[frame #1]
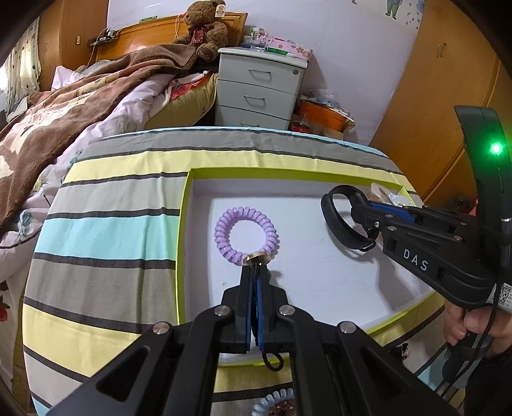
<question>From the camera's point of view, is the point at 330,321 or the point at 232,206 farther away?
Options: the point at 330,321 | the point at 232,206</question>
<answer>the point at 232,206</answer>
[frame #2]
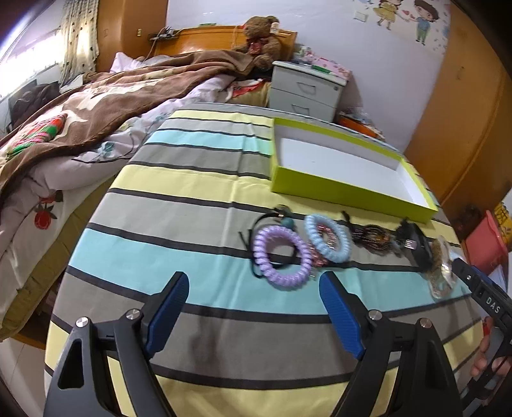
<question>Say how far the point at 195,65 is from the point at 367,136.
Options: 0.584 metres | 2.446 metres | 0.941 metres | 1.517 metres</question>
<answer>0.941 metres</answer>
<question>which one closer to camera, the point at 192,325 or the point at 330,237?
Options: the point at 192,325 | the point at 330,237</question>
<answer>the point at 192,325</answer>
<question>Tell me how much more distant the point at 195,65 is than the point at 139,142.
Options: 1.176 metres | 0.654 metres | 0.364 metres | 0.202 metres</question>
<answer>0.364 metres</answer>
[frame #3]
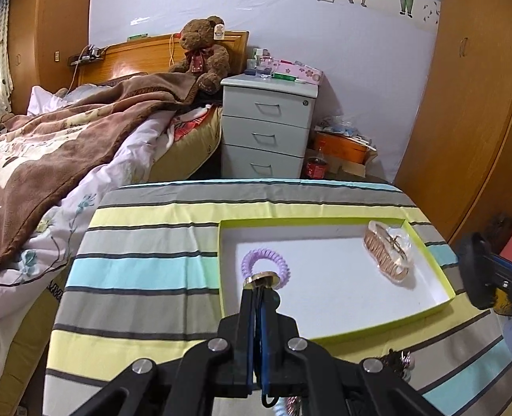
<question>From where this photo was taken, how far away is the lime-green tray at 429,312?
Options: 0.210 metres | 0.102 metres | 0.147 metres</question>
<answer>0.210 metres</answer>
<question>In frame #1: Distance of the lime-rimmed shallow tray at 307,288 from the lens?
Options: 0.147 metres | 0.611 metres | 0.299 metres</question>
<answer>0.147 metres</answer>
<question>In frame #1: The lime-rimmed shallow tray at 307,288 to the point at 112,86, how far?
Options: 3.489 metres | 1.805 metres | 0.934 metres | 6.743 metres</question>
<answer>0.934 metres</answer>
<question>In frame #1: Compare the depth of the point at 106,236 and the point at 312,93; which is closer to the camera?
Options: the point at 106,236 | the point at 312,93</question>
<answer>the point at 106,236</answer>
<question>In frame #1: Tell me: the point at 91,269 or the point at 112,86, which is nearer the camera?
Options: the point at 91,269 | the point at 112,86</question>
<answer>the point at 91,269</answer>
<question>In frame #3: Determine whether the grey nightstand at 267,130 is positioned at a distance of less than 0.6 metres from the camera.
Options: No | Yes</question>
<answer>No</answer>
